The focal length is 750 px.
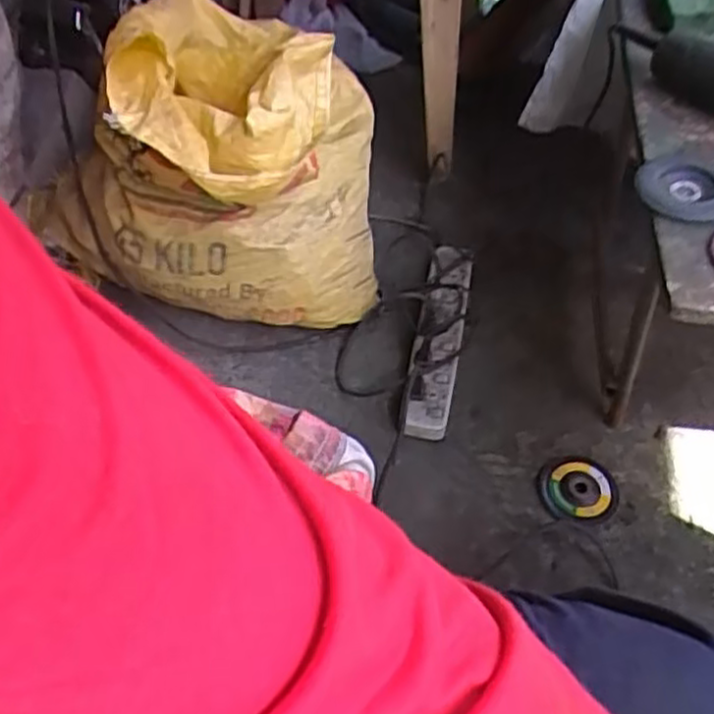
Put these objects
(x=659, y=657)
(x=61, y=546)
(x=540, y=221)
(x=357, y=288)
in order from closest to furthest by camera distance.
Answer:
(x=61, y=546) < (x=659, y=657) < (x=357, y=288) < (x=540, y=221)

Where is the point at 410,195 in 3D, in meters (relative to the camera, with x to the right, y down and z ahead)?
(0.092, -0.278, 1.300)

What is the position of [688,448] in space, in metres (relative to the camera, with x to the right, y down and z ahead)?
(0.431, 0.118, 0.975)

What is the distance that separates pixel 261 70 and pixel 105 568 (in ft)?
2.63

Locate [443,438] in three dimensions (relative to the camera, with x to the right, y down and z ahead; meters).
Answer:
(0.112, 0.105, 0.975)

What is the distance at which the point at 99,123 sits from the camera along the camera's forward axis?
38.21 inches

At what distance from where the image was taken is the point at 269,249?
3.220ft

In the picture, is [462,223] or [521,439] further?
[462,223]

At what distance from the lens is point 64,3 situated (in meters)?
1.40

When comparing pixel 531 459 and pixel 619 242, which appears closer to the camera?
pixel 531 459

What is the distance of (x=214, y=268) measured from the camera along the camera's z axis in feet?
3.27

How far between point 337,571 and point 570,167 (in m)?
1.12

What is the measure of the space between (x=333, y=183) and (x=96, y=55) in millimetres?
686

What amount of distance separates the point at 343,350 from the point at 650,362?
0.43 meters

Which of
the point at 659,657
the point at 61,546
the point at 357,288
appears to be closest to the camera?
the point at 61,546

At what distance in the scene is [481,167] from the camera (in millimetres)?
1219

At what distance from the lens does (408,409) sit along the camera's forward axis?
962 millimetres

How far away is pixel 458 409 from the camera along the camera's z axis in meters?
1.02

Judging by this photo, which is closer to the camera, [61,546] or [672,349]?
[61,546]

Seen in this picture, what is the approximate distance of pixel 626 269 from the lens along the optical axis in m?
1.18

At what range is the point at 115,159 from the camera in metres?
1.01

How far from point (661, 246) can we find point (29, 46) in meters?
1.29

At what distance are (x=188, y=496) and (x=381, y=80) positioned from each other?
1.46 metres
